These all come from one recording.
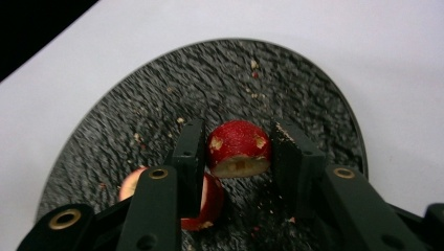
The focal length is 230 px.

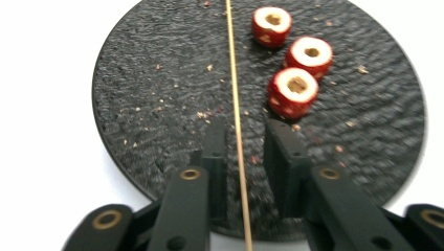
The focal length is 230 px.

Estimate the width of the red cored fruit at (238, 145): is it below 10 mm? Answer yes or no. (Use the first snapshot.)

No.

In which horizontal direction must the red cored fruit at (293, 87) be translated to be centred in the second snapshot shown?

left

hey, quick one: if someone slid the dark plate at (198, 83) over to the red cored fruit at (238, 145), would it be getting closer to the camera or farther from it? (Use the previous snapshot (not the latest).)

closer

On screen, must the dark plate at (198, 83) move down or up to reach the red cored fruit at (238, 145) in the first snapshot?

down

